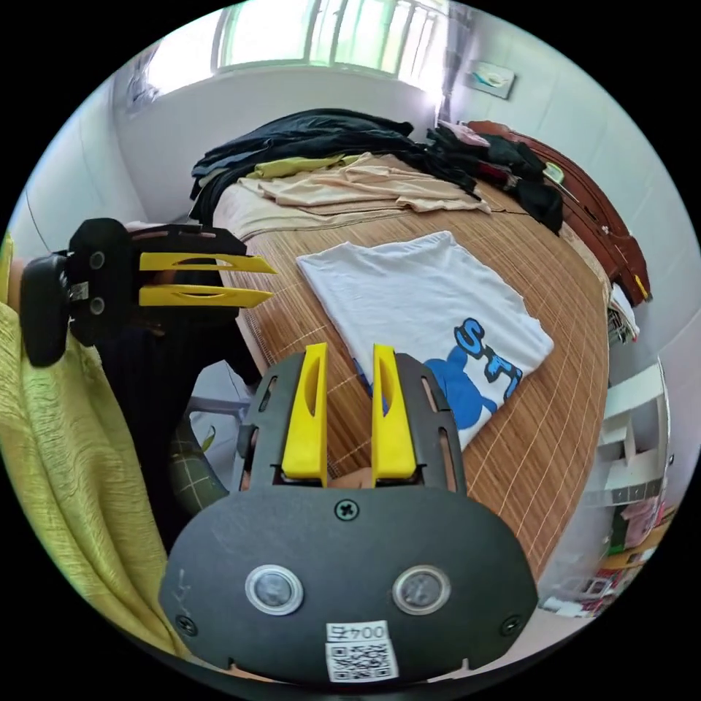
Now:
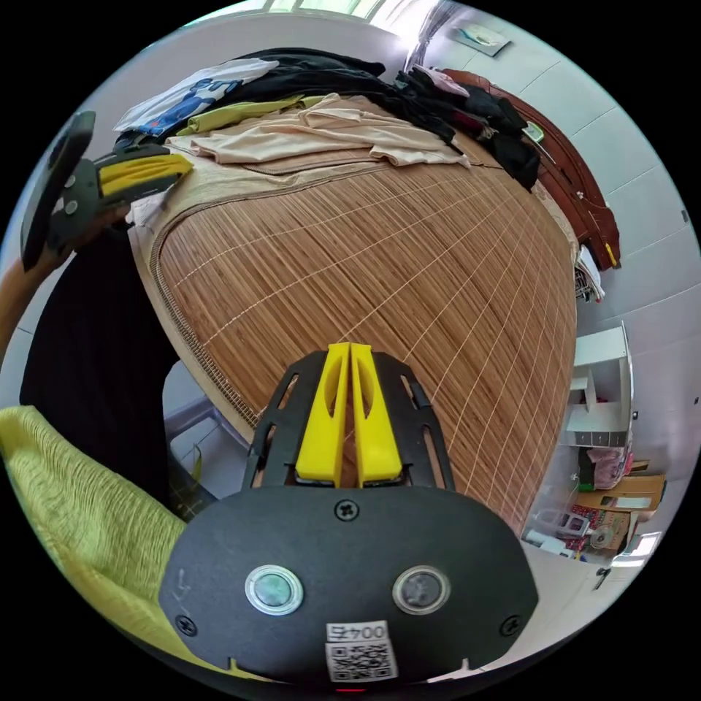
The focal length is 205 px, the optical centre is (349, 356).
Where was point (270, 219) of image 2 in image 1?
[313, 246]
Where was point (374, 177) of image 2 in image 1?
[398, 220]
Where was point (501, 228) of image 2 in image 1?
[519, 263]
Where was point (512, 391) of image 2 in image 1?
[531, 407]
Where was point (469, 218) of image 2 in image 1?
[483, 253]
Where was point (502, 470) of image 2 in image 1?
[520, 492]
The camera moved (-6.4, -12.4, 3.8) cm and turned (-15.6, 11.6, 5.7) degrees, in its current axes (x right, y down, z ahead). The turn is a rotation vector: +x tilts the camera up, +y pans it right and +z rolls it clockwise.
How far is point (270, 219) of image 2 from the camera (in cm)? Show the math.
Match in image 1: (313, 246)
Lens distortion: too large to triangulate
Depth: about 29.5 cm
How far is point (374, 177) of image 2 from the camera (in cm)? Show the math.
Match in image 1: (398, 220)
Lens distortion: too large to triangulate
Depth: about 42.7 cm
